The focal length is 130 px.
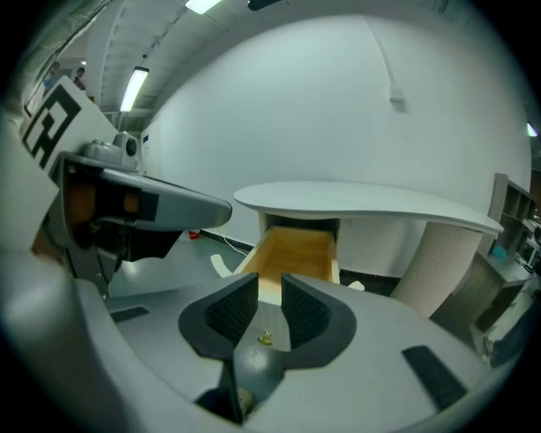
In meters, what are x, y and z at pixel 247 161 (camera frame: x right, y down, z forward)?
(-0.193, -0.428, 0.994)

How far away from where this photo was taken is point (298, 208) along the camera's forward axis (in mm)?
266

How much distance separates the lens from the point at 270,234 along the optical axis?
0.454 metres

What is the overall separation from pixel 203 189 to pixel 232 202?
0.493m

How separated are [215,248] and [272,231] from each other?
120.9cm

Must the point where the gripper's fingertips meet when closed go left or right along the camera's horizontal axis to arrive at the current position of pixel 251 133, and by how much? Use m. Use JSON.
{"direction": "left", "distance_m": 0.144}

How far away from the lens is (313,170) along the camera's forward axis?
786mm

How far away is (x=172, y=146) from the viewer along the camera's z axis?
1479 millimetres

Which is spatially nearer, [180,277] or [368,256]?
[368,256]

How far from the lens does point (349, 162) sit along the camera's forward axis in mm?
668

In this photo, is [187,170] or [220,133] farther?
[187,170]

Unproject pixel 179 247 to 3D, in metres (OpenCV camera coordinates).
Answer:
(-1.188, 0.433, 1.432)

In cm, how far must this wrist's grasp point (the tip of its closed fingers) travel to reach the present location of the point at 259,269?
30.6

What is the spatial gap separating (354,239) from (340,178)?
16.79 inches

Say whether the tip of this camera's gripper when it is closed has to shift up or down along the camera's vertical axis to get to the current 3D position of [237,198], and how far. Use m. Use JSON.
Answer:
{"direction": "up", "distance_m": 0.102}

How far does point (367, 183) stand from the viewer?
0.653 metres

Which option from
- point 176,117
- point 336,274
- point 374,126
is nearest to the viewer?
point 336,274

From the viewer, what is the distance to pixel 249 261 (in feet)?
1.048

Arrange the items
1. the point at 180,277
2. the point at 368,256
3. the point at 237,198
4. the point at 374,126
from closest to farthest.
the point at 237,198, the point at 374,126, the point at 368,256, the point at 180,277

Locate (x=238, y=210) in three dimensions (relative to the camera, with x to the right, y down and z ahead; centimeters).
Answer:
(-30.3, -3.8, 118.6)

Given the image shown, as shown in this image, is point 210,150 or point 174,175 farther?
point 174,175

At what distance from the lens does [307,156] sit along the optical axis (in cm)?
77.6

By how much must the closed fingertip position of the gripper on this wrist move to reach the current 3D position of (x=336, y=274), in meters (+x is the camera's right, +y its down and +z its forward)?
(0.152, 0.079, 0.141)

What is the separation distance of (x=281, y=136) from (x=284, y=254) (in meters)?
0.769

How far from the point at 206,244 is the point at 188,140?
1.307 meters

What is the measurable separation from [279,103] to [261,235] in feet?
2.926

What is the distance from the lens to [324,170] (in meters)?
0.754
